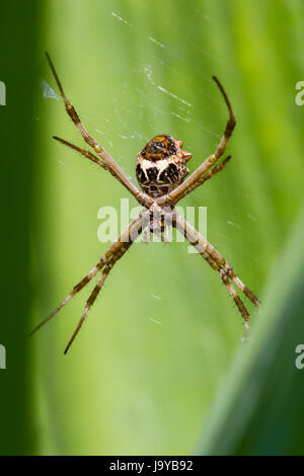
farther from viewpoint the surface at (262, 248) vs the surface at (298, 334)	The surface at (262, 248)
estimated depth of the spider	5 inches
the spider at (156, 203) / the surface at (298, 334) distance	2 inches
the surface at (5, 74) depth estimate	5 inches
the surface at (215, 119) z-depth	5 inches
